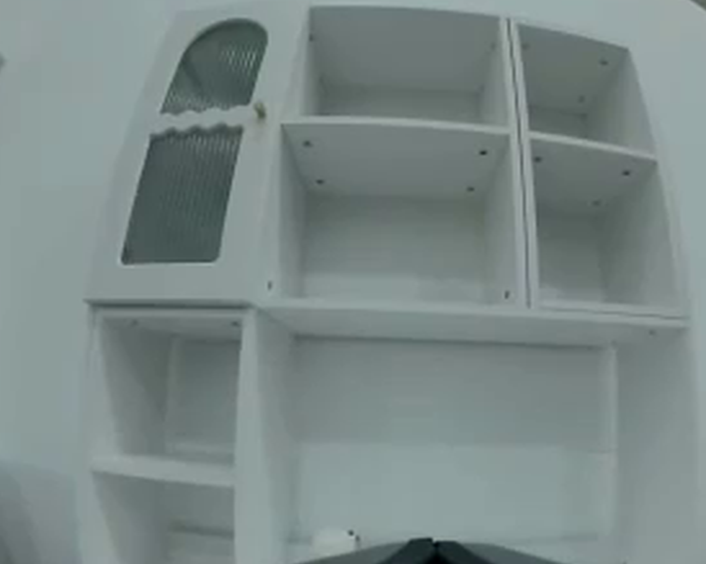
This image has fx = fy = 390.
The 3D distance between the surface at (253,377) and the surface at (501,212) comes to 50.3 centimeters.
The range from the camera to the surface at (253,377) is 57.5 centimeters.
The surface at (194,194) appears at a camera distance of 65.1 centimeters.
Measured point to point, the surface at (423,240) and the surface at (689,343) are 56.4 centimeters apart.
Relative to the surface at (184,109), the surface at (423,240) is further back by 13.3 centimeters.
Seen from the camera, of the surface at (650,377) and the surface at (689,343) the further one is the surface at (650,377).
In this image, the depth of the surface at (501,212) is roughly 66.9 centimeters.
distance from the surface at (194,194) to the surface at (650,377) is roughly 87.9 centimeters
